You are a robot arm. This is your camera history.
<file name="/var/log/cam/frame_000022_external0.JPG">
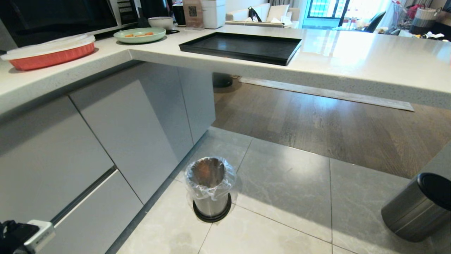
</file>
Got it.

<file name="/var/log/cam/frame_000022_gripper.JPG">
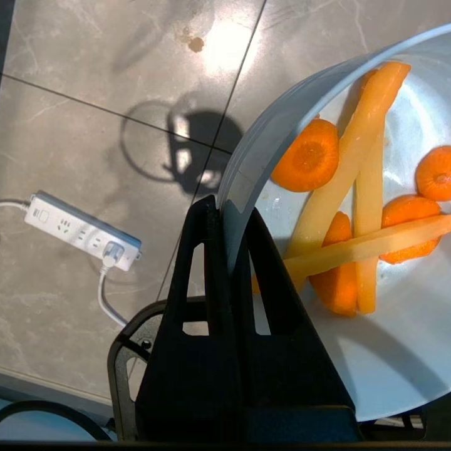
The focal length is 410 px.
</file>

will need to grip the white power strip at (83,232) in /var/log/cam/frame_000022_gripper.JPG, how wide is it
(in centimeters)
Approx. 6.4 cm.
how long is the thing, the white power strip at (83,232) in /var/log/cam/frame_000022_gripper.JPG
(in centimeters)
Approx. 21.4 cm.
